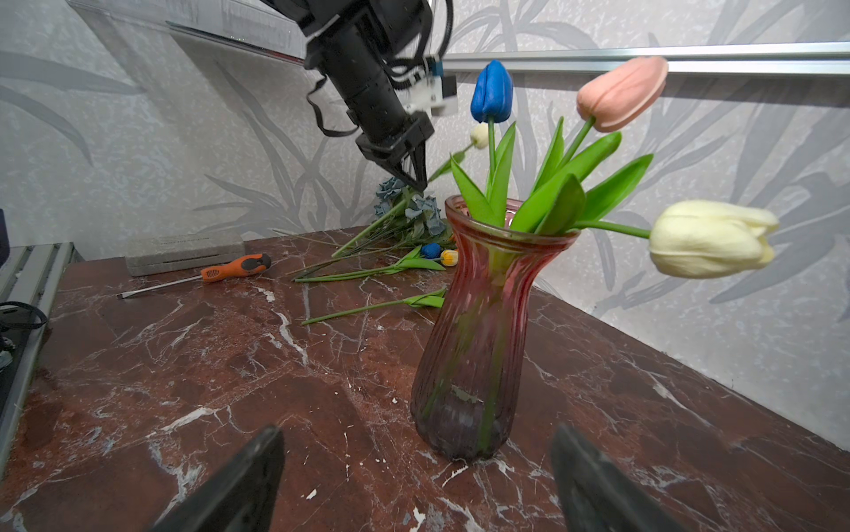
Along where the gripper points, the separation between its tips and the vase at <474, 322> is 12.8 centimetres.
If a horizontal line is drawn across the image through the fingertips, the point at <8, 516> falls below it.
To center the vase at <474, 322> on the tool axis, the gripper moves 4.9 centimetres right and 5.3 centimetres down.
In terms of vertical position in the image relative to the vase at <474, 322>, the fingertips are further down.
